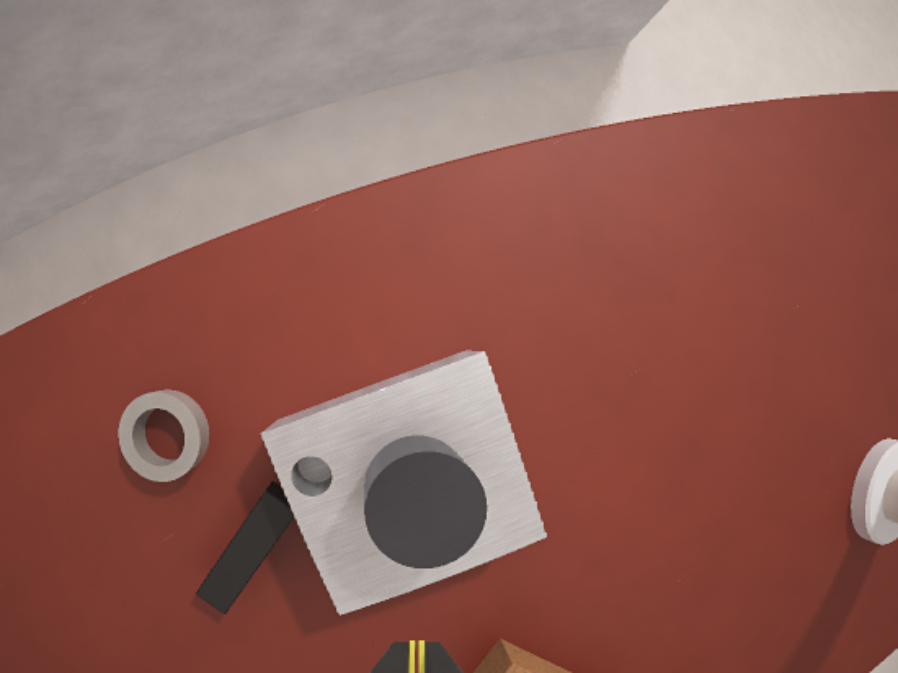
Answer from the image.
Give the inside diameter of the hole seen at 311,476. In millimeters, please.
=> 20 mm.
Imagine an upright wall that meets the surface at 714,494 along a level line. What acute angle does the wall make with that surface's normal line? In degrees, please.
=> 0°.
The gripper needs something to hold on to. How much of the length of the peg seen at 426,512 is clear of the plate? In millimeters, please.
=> 42 mm.
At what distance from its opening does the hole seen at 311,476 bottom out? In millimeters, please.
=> 28 mm.
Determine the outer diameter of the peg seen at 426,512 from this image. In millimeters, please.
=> 50 mm.
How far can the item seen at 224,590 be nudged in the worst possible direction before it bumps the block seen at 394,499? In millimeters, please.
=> 4 mm.
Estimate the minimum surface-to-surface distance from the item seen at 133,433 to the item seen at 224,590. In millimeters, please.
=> 40 mm.
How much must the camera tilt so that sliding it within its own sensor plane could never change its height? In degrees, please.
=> 9°.
